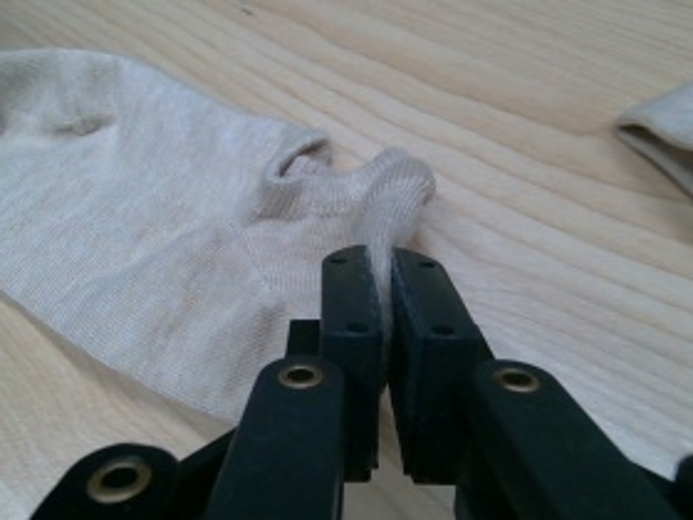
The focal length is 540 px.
### Depth to pixel (602, 112), please. (Unit: m) No need to be exact. Number only.
0.16

### If you stretched a string from pixel (419, 16) straight to pixel (476, 486), how long would it be in m? No need to be exact. Number only.
0.17

### is pixel (476, 486) nearer to camera compared to pixel (223, 50)
Answer yes or no.
Yes

### How far off is pixel (610, 21) from whoever took this picture in m? No need to be exact. Number only.
0.18

### Depth of pixel (246, 130) from the viewer in m? No need to be exact. Number only.
0.16

